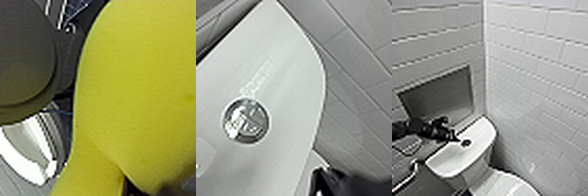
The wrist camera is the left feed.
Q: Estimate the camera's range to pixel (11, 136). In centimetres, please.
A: 82.8
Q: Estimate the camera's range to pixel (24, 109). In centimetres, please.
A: 15.0
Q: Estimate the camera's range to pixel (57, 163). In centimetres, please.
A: 67.3
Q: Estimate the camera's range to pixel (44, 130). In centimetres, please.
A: 66.0
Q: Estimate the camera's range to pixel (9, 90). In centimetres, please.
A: 14.2
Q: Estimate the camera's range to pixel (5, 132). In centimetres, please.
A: 82.5
